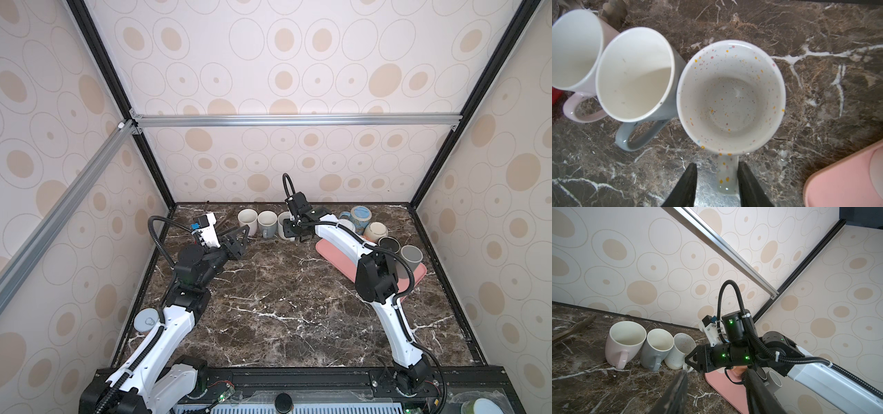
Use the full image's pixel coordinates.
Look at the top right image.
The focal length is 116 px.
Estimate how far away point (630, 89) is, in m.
0.130
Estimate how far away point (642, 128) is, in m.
0.210
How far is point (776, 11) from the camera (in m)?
0.192
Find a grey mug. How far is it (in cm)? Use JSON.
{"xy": [634, 75], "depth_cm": 13.5}
